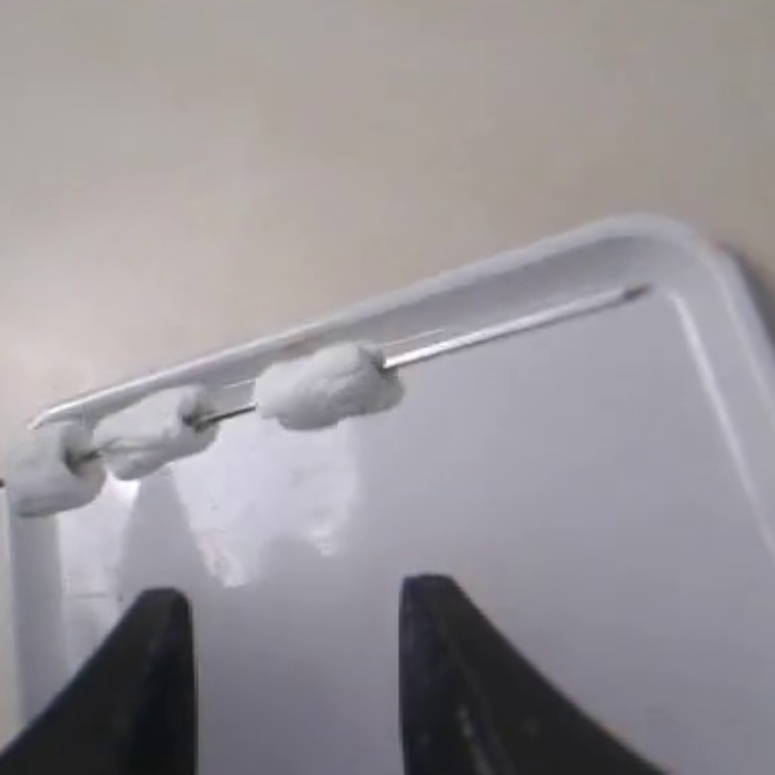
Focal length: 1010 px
Looking at this image, is the gripper to the left of the thin metal skewer at (589, 305)?
Yes.
If the gripper wants to steer clear of the white tray at (608, 471), which way should it move laterally?
Left.
Vertically in the image, from the white tray at (608, 471) to the thin metal skewer at (589, 305): up or down?
Up.
